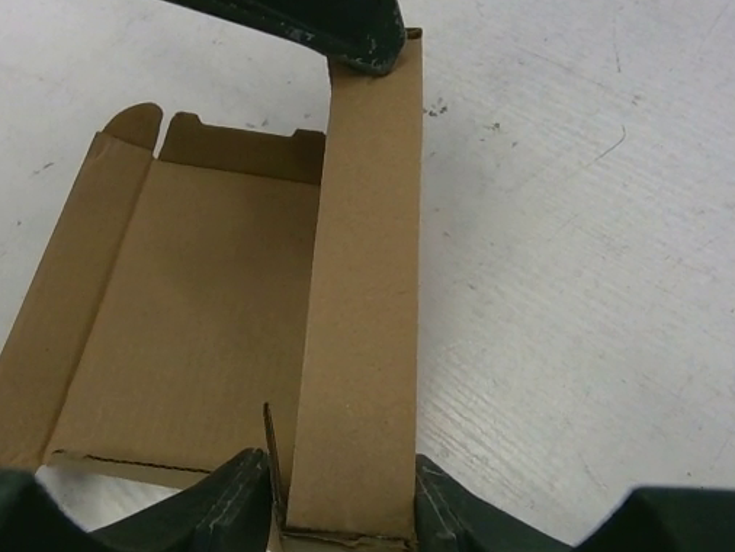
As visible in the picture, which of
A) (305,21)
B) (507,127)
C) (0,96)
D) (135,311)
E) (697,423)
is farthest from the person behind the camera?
(0,96)

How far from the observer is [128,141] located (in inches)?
8.97

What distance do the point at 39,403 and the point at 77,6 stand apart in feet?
0.77

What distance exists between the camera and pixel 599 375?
0.19 m

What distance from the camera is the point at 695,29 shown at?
9.59 inches

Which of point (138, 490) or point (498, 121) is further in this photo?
point (498, 121)

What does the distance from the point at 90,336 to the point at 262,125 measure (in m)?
0.12

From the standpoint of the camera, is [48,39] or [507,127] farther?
[48,39]

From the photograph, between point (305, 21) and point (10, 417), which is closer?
point (305, 21)

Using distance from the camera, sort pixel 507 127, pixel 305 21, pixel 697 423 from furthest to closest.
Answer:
pixel 507 127 > pixel 697 423 > pixel 305 21

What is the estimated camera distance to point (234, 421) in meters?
0.19

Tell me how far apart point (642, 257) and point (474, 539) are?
158mm

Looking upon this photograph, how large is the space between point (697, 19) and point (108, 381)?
278mm

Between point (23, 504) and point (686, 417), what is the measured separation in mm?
190

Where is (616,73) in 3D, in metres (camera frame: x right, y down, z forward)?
(0.103, -0.084, 0.239)

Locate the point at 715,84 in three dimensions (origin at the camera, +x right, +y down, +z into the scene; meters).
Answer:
(0.138, -0.076, 0.231)

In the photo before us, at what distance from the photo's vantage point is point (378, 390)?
0.11 metres

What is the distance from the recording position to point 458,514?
0.09 metres

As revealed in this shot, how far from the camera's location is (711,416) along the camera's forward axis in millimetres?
180

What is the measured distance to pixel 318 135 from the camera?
0.738ft

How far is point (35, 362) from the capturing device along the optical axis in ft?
0.63

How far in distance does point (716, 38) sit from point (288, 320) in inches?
8.32

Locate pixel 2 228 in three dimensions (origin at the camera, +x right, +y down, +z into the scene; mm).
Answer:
(-163, -21, 244)
